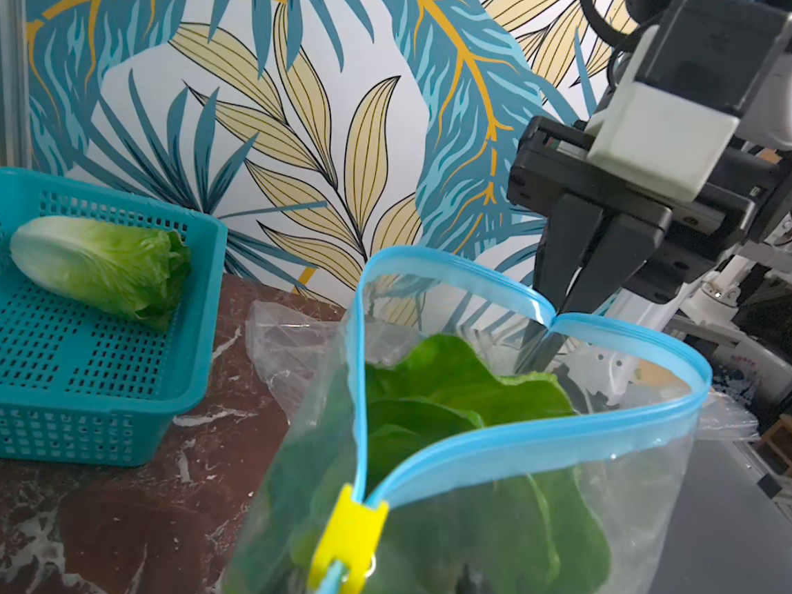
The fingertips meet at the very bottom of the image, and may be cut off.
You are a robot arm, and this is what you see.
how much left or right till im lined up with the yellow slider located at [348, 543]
left 0.6 centimetres
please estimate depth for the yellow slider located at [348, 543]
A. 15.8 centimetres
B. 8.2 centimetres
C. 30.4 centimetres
B
